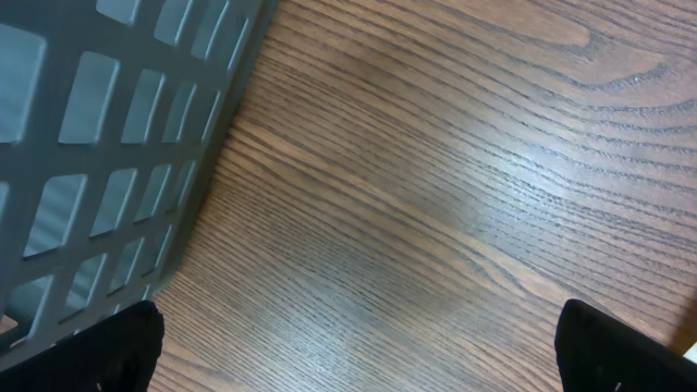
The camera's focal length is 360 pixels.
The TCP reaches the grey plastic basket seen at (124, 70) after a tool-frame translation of 2.7 inches to the left, 2.4 inches up and 1.7 inches forward.
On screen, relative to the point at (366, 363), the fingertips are higher.
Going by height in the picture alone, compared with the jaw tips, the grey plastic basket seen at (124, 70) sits higher.
